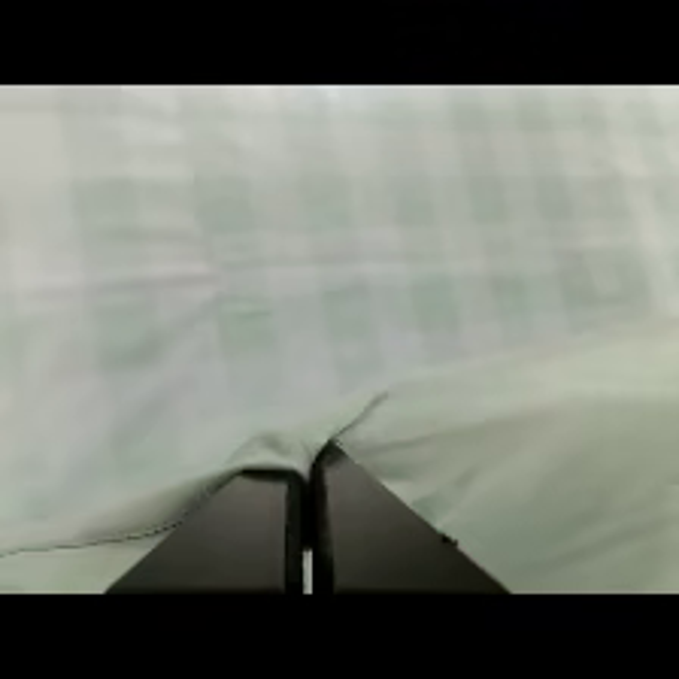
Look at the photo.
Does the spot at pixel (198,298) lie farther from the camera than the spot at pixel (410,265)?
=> no
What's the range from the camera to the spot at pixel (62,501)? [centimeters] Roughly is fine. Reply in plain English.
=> The z-distance from the camera to the spot at pixel (62,501) is 39 centimetres.
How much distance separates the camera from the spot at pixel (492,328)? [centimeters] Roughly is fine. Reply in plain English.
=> The camera's distance to the spot at pixel (492,328) comes out to 56 centimetres.
